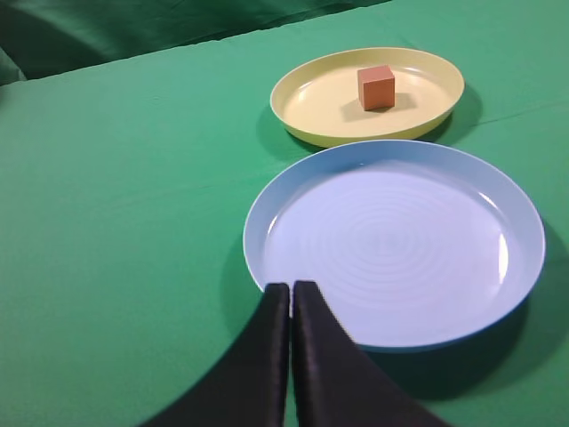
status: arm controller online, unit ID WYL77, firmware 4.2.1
Q: How far away from the viewer does the cube block at pixel (375, 87) sit in centimetres? Tell me briefly.
A: 45.1 centimetres.
Q: I'd like to know the distance between the spot at pixel (8, 245) and the plate at pixel (311, 101). Report lengths in centimetres. Tell me briefly.
A: I'd say 32.9 centimetres.
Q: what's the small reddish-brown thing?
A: It's a small cube-like block.
Q: Is the spot at pixel (327, 265) further away from the camera than the plate at pixel (311, 101)? Yes or no?
A: no
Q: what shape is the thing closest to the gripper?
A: It's round, like a shallow disc with a raised rim.
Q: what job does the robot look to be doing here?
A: It looks like a tabletop pick-and-place task, probably moving a small block between plates.
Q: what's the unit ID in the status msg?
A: WYL77
